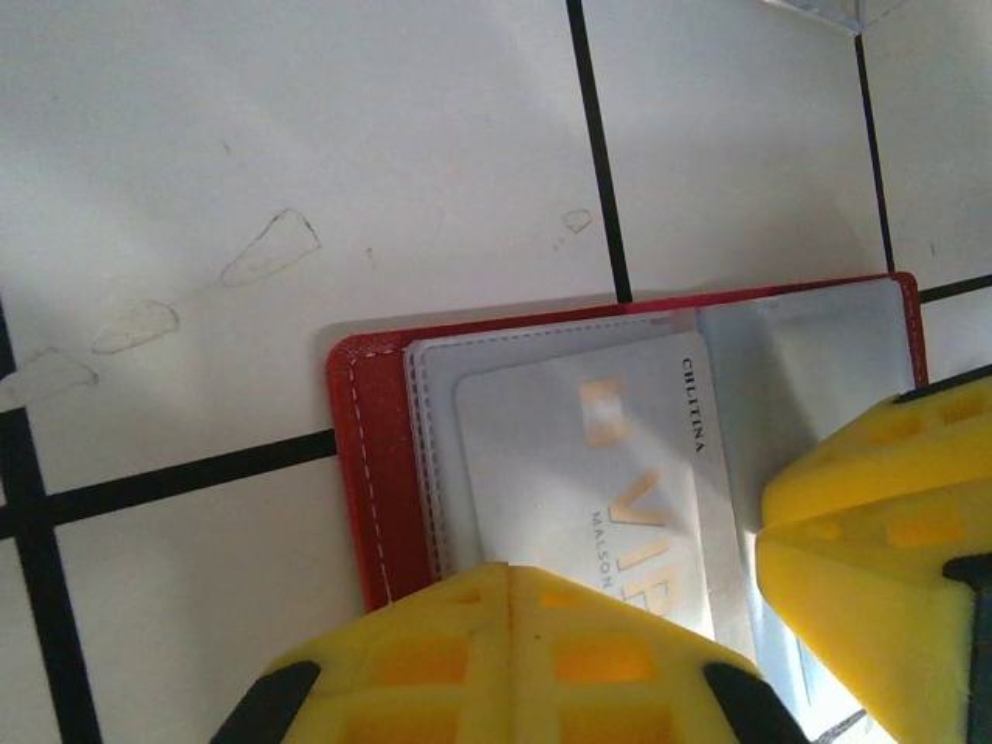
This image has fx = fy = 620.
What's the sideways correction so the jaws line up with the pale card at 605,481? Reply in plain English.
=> My estimate is 1.8 cm right.
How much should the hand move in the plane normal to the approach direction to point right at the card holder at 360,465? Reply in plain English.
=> It's 2.1 cm left and 2.1 cm up.
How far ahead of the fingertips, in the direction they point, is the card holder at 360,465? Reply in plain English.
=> 0.6 cm in the pointing direction.
